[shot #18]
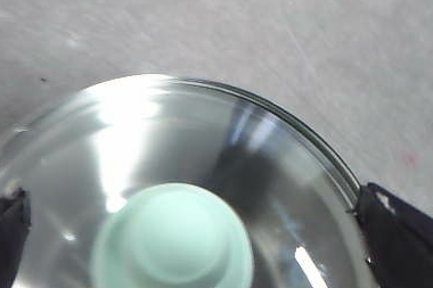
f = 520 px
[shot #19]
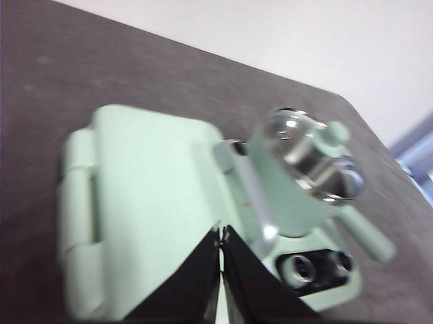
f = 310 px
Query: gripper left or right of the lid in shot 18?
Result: right
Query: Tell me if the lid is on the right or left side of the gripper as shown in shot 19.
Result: right
